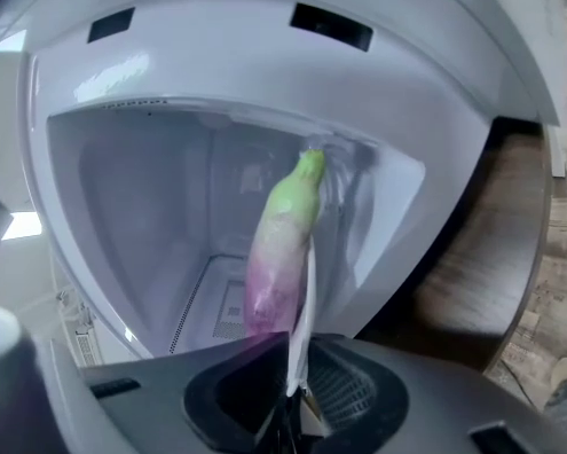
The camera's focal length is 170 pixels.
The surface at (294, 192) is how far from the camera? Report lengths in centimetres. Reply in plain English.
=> Seen from the camera, the surface at (294, 192) lies at a depth of 12 centimetres.
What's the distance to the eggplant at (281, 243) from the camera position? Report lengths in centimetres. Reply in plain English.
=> The eggplant at (281, 243) appears at a camera distance of 11 centimetres.
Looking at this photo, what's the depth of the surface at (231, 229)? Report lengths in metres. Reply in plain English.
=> The depth of the surface at (231, 229) is 0.36 metres.
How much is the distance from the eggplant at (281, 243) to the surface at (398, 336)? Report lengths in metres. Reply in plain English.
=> The distance separating the eggplant at (281, 243) and the surface at (398, 336) is roughly 0.11 metres.
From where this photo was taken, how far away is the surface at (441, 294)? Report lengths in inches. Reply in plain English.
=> The distance between the lens and the surface at (441, 294) is 3 inches.
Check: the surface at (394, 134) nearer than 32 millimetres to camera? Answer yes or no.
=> no
